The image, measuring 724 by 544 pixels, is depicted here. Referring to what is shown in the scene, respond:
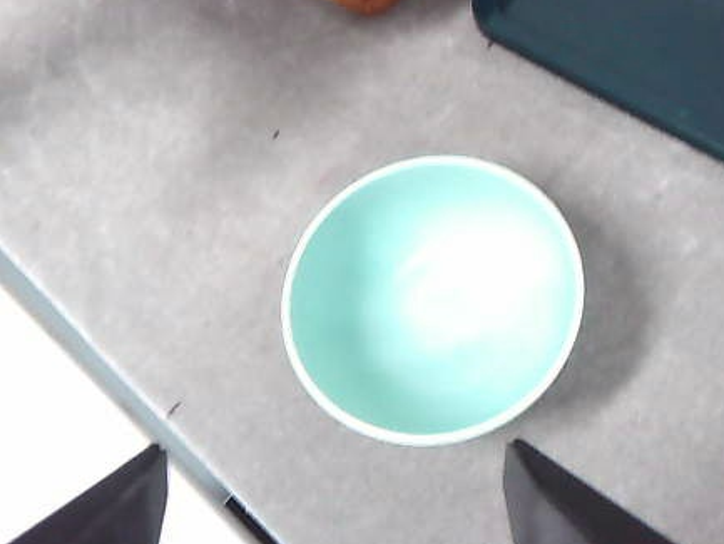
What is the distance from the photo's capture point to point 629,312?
0.327 metres

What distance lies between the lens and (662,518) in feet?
0.969

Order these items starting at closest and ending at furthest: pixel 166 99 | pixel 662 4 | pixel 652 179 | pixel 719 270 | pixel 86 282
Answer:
1. pixel 719 270
2. pixel 652 179
3. pixel 662 4
4. pixel 86 282
5. pixel 166 99

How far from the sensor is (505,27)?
15.37 inches

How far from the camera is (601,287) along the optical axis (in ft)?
1.099

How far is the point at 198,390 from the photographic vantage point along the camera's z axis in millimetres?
374

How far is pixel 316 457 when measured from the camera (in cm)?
34.4

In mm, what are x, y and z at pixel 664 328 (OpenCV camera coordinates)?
(126, 24, 320)

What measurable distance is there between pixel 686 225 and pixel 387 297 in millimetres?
135

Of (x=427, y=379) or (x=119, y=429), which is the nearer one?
(x=427, y=379)

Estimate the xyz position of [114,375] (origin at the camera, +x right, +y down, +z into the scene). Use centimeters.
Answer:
(-13.2, 5.6, 39.8)

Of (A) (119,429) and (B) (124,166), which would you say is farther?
(B) (124,166)

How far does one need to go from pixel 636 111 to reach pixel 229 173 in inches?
8.22

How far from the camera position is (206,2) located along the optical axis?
0.467 meters

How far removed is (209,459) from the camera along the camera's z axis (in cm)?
35.7

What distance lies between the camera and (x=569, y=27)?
0.381m

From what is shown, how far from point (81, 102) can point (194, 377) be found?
8.07 inches

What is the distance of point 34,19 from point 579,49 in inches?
14.17

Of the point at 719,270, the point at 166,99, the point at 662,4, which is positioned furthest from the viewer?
the point at 166,99

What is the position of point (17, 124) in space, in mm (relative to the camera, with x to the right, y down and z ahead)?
(-220, -94, 478)

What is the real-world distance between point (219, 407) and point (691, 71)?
0.889ft

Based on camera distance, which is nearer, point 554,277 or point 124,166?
point 554,277

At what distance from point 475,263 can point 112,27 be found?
11.49 inches
